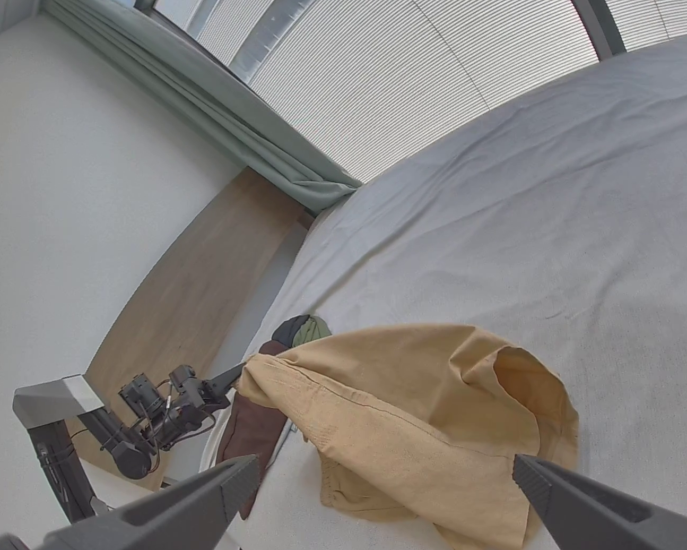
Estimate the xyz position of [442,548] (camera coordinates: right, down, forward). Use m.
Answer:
(0.097, 0.287, 0.191)

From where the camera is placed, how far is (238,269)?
1.223m

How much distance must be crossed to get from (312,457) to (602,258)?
56.4cm

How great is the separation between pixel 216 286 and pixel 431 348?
1046mm

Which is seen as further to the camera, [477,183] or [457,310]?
[477,183]

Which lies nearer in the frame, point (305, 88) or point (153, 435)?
point (153, 435)

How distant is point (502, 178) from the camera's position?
546 millimetres

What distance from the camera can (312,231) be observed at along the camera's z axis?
4.658 ft

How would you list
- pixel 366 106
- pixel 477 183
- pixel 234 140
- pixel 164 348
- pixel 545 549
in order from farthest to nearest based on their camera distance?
1. pixel 234 140
2. pixel 366 106
3. pixel 164 348
4. pixel 477 183
5. pixel 545 549

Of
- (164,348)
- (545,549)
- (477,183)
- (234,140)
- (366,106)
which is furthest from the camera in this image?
(234,140)

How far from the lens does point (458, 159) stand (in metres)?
0.779

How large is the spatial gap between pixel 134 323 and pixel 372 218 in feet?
3.070

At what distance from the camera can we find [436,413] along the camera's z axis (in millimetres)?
272

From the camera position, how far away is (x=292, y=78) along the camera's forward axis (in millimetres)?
1148

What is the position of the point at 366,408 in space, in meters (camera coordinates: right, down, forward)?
(0.025, 0.164, 0.314)

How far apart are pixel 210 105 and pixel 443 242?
4.237 ft

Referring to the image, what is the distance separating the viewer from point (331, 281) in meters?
0.843

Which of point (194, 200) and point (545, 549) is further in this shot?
point (194, 200)

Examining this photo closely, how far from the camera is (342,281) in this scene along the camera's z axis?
0.782 metres

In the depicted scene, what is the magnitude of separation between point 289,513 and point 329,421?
25.5 centimetres

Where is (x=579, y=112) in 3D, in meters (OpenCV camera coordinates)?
(0.557, -0.437, 0.491)

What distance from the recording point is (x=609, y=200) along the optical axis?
299 millimetres

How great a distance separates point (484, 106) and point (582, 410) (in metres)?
1.238
